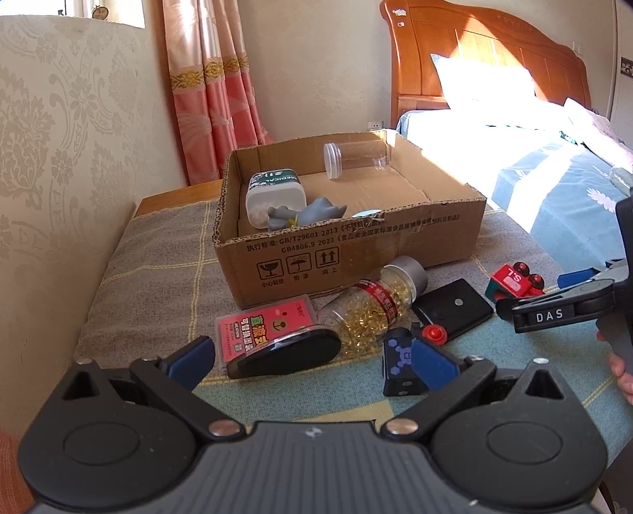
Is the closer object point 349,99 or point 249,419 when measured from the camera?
point 249,419

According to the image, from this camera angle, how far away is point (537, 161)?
2.690ft

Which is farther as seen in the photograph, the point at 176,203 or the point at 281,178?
the point at 176,203

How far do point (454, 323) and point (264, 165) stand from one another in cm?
34.1

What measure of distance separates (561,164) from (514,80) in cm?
71.4

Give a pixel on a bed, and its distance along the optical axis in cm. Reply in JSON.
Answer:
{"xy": [552, 166], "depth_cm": 79.1}

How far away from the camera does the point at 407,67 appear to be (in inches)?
44.84

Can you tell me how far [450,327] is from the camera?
23.2 centimetres

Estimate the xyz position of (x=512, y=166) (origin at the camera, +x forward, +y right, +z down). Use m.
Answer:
(0.771, 0.610, -0.288)

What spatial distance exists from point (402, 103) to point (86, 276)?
54.11 inches

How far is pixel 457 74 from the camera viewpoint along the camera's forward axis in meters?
1.132

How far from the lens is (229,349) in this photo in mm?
228

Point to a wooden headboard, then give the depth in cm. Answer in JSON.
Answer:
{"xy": [479, 56], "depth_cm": 114.4}

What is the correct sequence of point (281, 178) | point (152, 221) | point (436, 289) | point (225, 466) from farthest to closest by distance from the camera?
1. point (152, 221)
2. point (281, 178)
3. point (436, 289)
4. point (225, 466)

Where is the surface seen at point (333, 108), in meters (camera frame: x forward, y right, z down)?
(1.379, 0.085, -0.743)

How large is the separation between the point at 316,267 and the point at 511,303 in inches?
6.98

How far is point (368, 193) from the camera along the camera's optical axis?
1.296 ft

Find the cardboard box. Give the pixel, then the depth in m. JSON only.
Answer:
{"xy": [349, 255], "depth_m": 0.256}

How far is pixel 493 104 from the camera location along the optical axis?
1153 mm

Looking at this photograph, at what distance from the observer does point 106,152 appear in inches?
14.57
